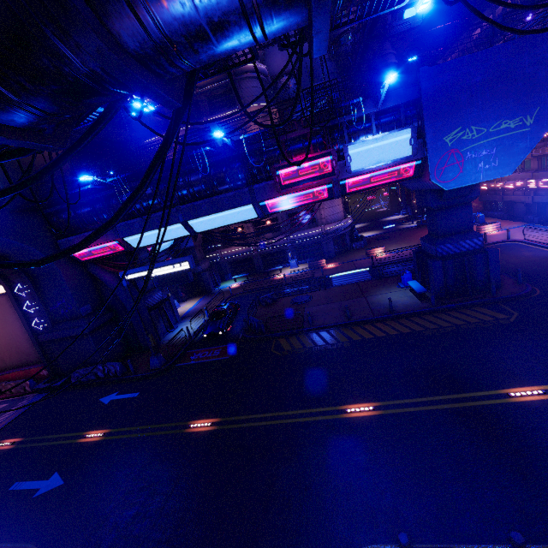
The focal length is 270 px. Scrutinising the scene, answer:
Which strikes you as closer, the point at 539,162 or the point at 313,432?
the point at 313,432

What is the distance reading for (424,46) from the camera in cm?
2497

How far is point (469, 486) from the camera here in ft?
26.3

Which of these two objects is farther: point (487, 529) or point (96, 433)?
point (96, 433)

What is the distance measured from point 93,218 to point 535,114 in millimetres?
26382

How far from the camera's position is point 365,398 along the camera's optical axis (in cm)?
1227

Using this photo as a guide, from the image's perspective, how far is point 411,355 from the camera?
1427 centimetres

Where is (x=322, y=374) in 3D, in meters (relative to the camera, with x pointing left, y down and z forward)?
(-2.58, 5.37, 14.62)

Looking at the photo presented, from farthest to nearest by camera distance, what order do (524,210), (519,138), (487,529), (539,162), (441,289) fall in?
(524,210) → (539,162) → (441,289) → (519,138) → (487,529)

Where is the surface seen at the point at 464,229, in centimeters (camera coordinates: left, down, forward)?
(-1279, -296, 1839)

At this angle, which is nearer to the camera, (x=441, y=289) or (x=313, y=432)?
(x=313, y=432)

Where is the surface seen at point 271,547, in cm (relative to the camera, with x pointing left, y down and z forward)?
(9, 781, 782)

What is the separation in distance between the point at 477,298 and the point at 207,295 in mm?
27869

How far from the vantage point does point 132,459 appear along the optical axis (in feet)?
40.3

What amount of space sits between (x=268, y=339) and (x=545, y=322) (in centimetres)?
1570

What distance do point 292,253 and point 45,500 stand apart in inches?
1265

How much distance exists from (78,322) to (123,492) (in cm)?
1406

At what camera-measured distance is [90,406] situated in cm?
1738

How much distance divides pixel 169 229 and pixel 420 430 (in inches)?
693

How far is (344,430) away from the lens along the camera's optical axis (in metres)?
10.9

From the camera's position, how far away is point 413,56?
87.9ft

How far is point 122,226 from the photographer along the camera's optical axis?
61.4 feet

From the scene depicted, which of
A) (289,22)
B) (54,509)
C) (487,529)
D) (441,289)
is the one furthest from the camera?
(441,289)
